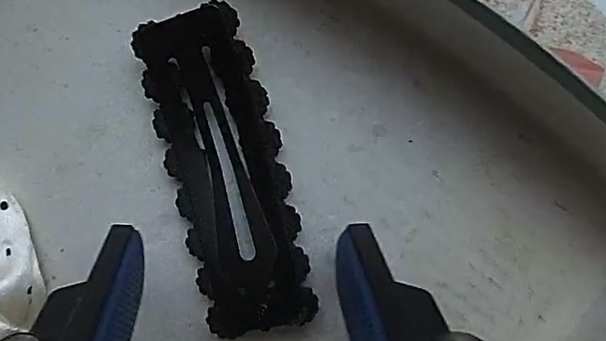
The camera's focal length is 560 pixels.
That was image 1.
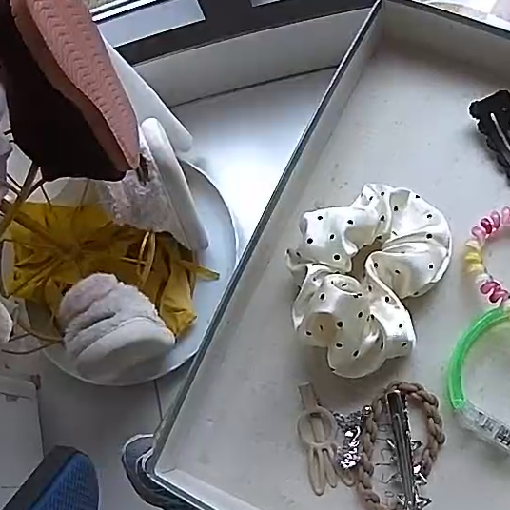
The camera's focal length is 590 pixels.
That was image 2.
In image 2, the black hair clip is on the right.
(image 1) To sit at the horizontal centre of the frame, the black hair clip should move right.
